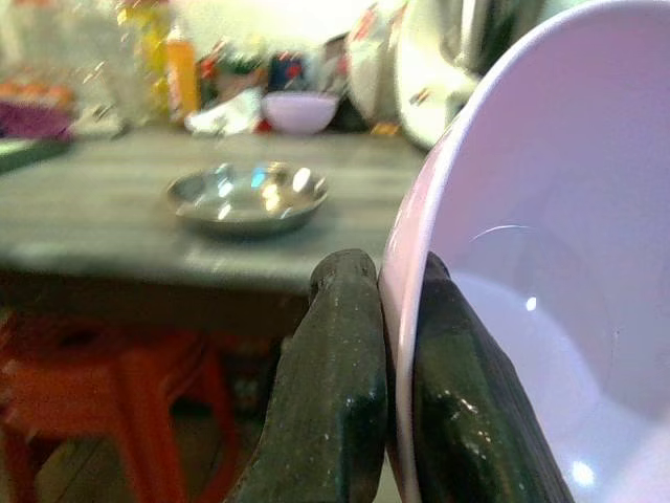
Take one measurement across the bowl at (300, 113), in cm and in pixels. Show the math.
Physical size ≈ 13.3 cm
Edge pixels: (264, 113), (334, 113)
Apparent size = 334 - 264 = 70 px
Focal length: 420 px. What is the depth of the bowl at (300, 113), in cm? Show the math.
Distance from the camera = focal length * physical size / apparent size = 420 * 13.3 / 70 = 79.8 cm
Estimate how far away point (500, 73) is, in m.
0.067
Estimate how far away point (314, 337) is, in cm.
6.4
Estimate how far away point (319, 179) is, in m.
0.433
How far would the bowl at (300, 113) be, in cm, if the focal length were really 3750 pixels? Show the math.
Distance from the camera = focal length * physical size / apparent size = 3750 * 13.3 / 70 = 712.5 cm
